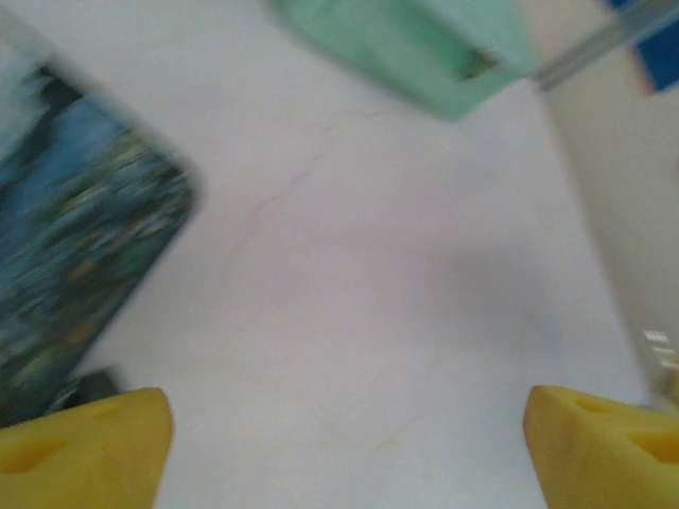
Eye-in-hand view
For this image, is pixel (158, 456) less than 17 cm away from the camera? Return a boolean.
True
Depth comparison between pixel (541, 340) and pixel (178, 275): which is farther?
Probably pixel (541, 340).
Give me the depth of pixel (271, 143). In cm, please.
Looks like 28.0 cm.
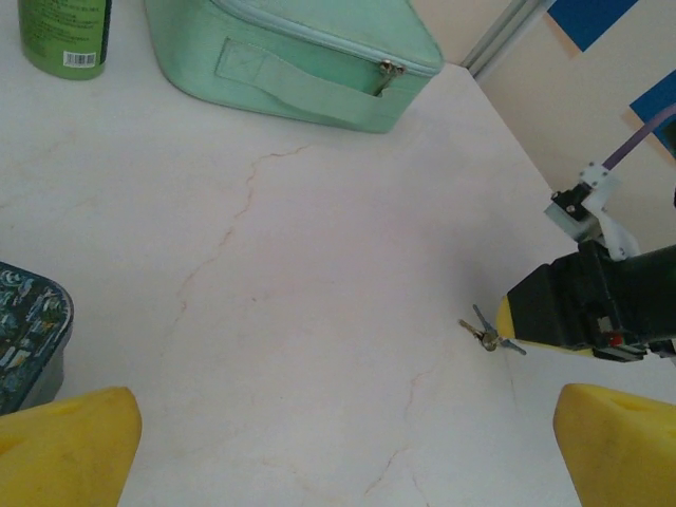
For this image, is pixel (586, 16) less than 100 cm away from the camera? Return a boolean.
True
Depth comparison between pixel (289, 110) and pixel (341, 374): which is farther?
Probably pixel (289, 110).
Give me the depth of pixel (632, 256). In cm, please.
Looks like 28.4 cm.
